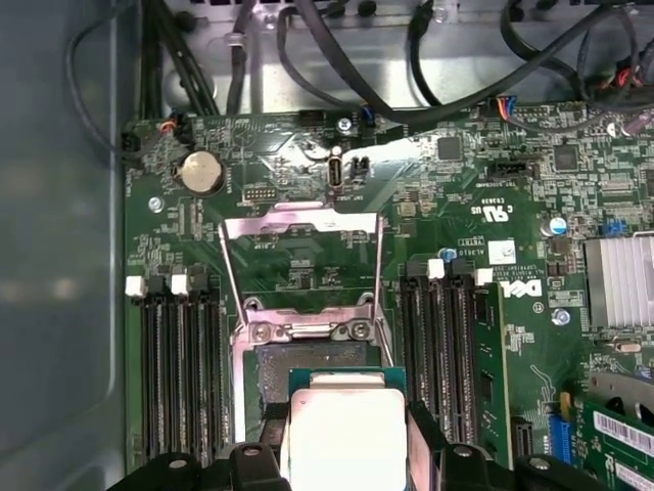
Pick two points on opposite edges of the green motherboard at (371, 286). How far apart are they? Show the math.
Physical size: about 20.6 cm
Edges: (149, 289), (586, 285)
Apparent size = sqrt((586 - 149)^2 + (289 - 285)^2) = 437 px
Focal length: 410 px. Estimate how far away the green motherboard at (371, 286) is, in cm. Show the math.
Depth = focal length * physical size / apparent size = 410 * 20.6 / 437 = 19.3 cm
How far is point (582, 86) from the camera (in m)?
0.197
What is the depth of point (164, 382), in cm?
19.1
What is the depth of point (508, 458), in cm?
15.9
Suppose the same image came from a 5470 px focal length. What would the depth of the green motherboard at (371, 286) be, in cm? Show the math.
Depth = focal length * physical size / apparent size = 5470 * 20.6 / 437 = 257.9 cm
